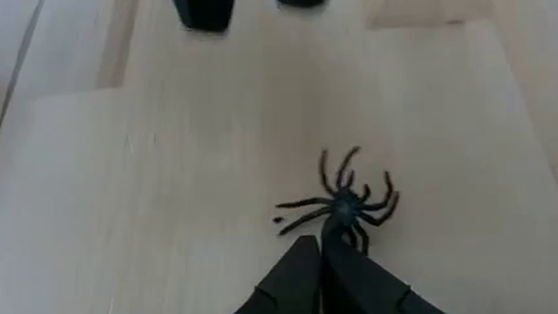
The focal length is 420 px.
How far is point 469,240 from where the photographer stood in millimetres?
105

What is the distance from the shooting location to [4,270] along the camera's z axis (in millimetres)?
117

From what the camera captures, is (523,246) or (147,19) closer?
(523,246)

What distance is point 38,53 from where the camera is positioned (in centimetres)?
16.0

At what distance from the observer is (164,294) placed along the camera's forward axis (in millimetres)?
108

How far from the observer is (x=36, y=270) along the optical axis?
116 millimetres

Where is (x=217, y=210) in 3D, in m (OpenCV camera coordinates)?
(-0.018, 0.015, 0.118)

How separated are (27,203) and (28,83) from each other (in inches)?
1.99

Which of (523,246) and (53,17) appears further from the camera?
(53,17)

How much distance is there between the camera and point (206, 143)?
13.0cm

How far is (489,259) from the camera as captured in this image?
0.102 metres

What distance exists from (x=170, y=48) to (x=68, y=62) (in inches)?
1.52

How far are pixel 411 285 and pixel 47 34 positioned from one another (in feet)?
0.524

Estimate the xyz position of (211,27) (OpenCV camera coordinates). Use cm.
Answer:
(-1.5, -3.0, 9.8)

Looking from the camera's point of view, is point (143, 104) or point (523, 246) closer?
point (523, 246)

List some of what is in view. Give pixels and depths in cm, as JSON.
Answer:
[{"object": "small black spider", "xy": [343, 206], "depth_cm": 11.1}]

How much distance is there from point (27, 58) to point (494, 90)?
0.164 metres

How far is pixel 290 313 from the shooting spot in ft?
0.211
